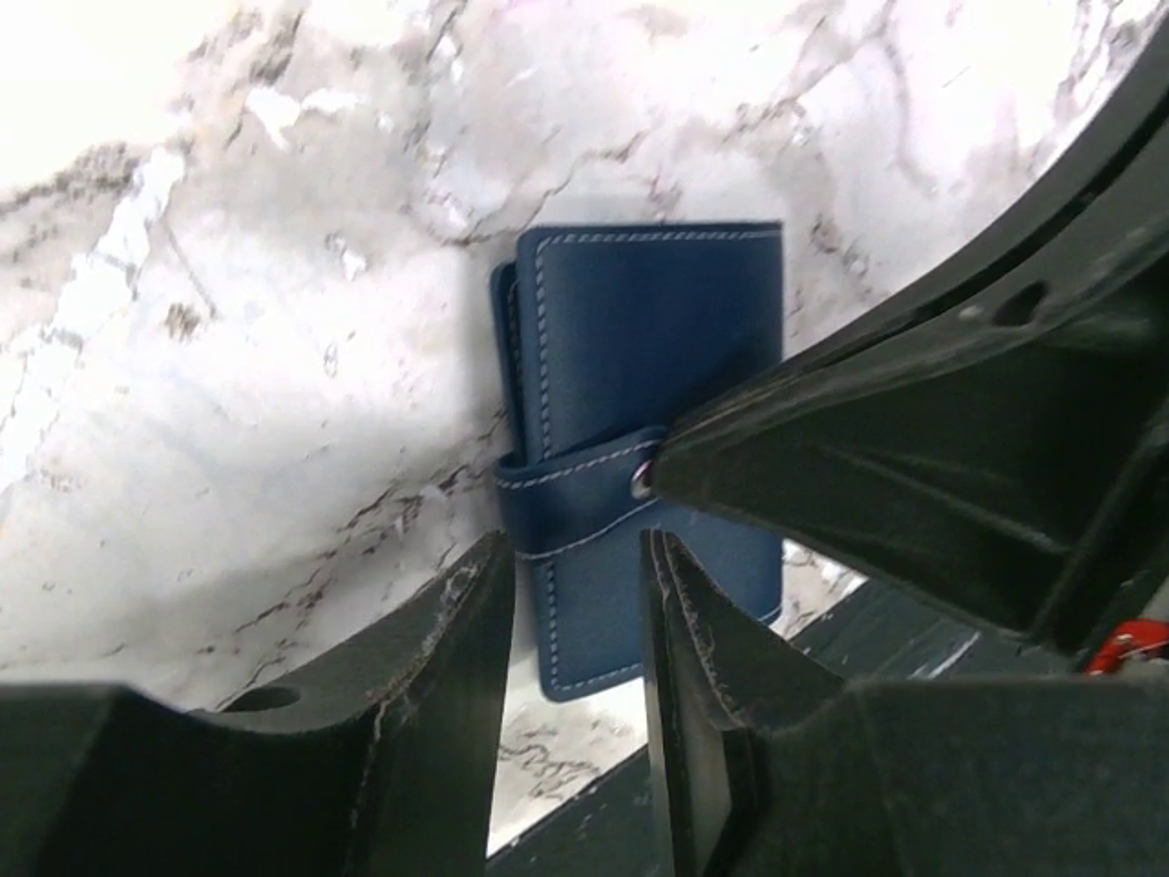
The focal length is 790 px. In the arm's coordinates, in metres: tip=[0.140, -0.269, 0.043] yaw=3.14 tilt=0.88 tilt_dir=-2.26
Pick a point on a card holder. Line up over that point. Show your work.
Card holder: pixel (636, 306)
Where the gripper would land: (518, 517)
Gap right in the picture ≈ 0.026 m
Gap up in the picture ≈ 0.043 m
Picture right, in the arm's axes = (cos(yaw), sin(yaw)) = (cos(3.14), sin(3.14)) = (-1.000, 0.002)
Picture up, in the arm's axes = (-sin(yaw), cos(yaw)) = (-0.002, -1.000)
Move = gap right × picture right + gap up × picture up = 0.026 × (-1.000, 0.002) + 0.043 × (-0.002, -1.000) = (-0.026, -0.043) m
New position = tip + move = (0.140, -0.269) + (-0.026, -0.043) = (0.114, -0.312) m
Length of the move = √((-0.026)² + (-0.043)²) = 0.050 m
Lined up before moving (within 0.02 m)? 0.050 ≥ 0.02, so no
